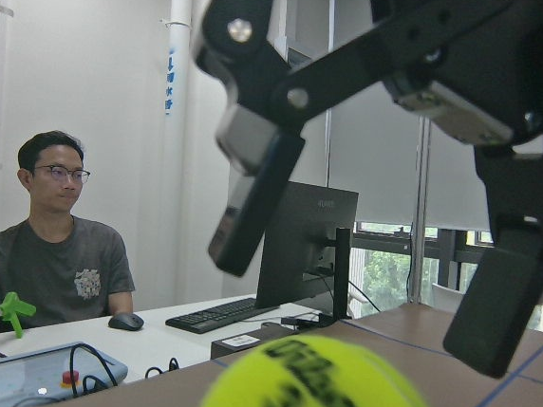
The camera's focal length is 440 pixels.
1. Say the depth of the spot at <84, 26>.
around 233.1 centimetres
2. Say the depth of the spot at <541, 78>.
around 11.4 centimetres
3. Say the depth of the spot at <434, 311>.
around 127.5 centimetres
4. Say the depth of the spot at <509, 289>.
around 13.8 centimetres
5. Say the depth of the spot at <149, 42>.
around 259.7 centimetres
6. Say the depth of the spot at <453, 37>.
around 10.3 centimetres
